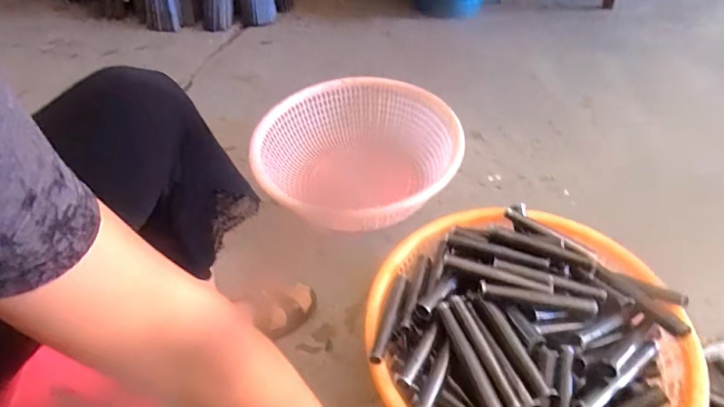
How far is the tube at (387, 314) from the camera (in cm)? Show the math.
Opposite edges: (403, 275), (375, 363)
True size ≈ 12.6 cm
Apparent size = √((403 − 375)² + (363 − 275)²) = 92 px
Focal length ≈ 450 px
Distance = focal length × true size / apparent size = 450 × 12.6 / 92 = 61.6 cm
